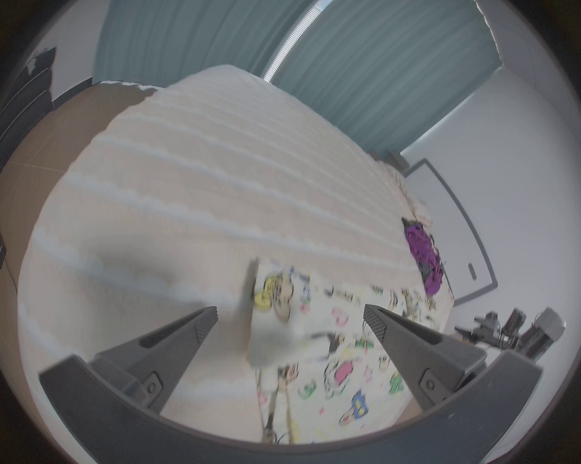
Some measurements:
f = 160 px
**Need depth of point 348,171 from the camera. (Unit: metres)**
Around 0.54 metres.

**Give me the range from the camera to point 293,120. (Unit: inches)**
Somewhere near 20 inches.

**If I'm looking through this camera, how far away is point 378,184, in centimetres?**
It's about 79 centimetres away.

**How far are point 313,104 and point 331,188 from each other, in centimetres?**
About 132 centimetres, straight-line.

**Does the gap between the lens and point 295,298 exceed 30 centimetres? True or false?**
False.

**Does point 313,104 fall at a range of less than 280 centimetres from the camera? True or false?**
True.

